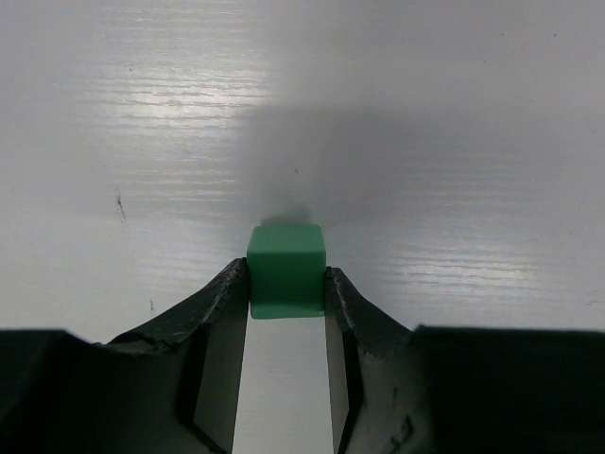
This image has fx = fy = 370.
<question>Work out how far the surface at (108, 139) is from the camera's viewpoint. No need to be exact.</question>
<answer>approximately 16 centimetres</answer>
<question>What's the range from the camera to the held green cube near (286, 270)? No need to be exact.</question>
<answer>approximately 14 centimetres</answer>
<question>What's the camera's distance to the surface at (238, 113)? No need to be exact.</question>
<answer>approximately 15 centimetres</answer>
